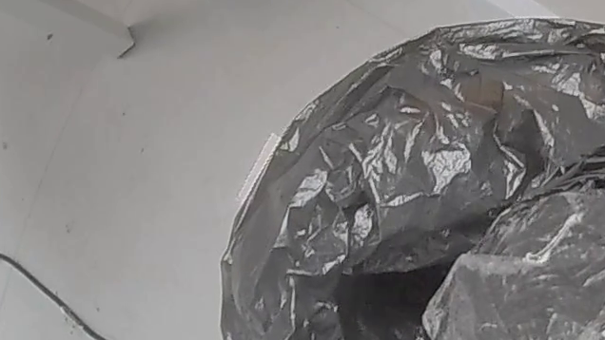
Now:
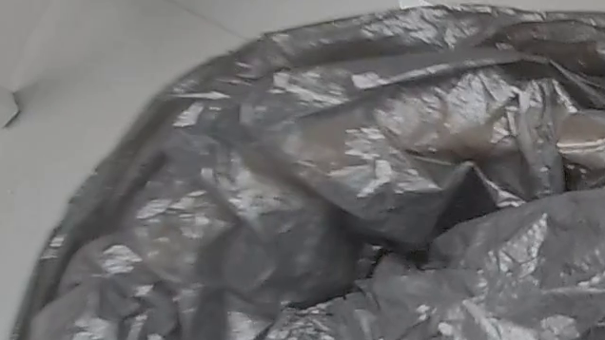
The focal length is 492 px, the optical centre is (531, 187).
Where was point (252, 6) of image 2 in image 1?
out of view
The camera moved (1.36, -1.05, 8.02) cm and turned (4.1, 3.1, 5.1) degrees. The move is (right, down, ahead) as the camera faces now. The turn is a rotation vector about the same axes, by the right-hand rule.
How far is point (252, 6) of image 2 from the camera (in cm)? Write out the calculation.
Match in image 1: out of view, so can't triangulate
Depth ≈ 32.7 cm
